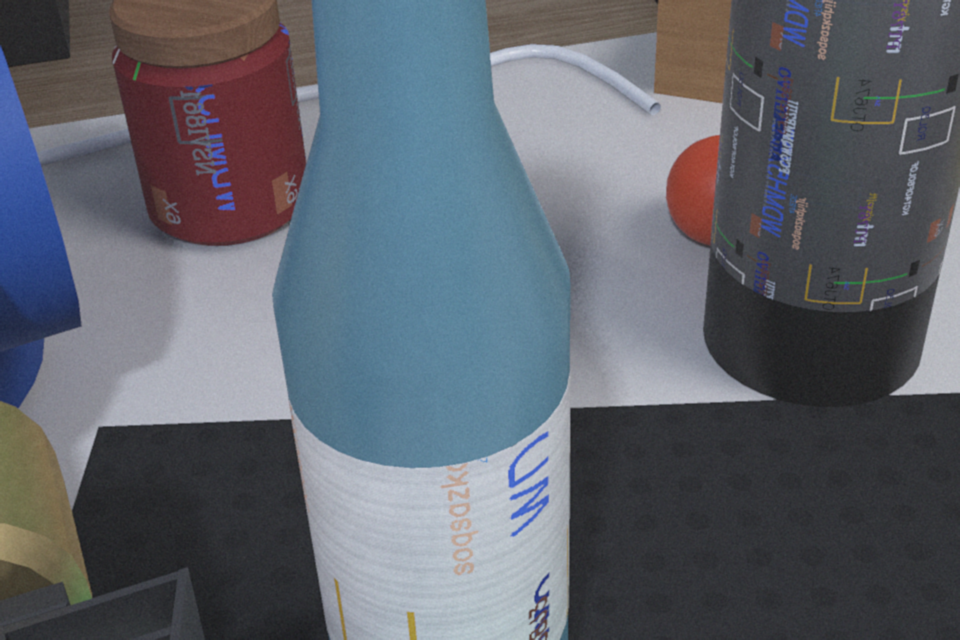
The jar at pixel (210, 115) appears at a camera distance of 47.8 cm.
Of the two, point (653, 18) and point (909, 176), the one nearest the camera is point (909, 176).
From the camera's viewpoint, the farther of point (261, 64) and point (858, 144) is point (261, 64).
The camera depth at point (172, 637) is 22.7 cm.
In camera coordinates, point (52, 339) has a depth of 47.7 cm.
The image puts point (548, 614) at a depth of 29.8 cm.
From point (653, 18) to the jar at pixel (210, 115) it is 172.4 cm.
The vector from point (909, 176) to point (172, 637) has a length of 25.4 cm.
